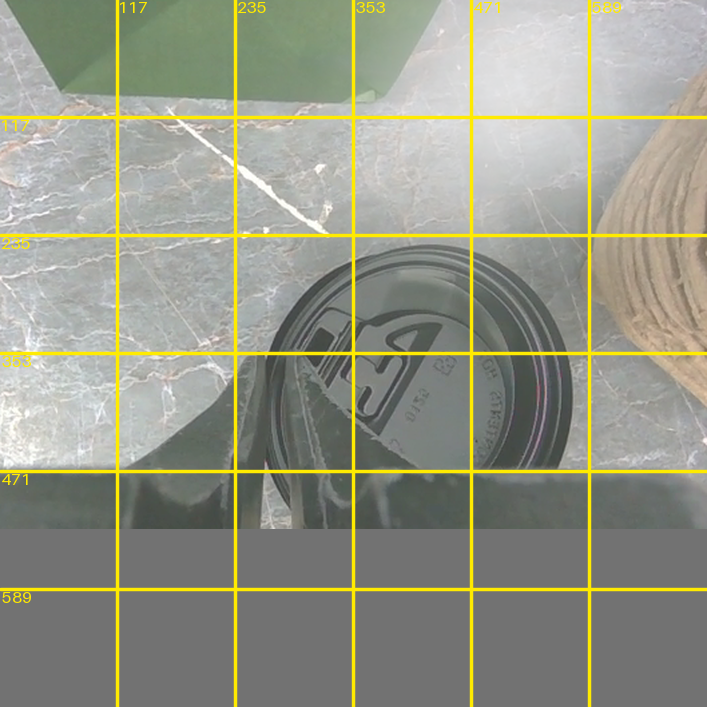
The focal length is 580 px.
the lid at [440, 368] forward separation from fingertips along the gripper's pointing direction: 14 millimetres
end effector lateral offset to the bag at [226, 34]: left: 14 millimetres
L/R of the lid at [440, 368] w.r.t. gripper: right
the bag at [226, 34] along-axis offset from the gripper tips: 81 millimetres
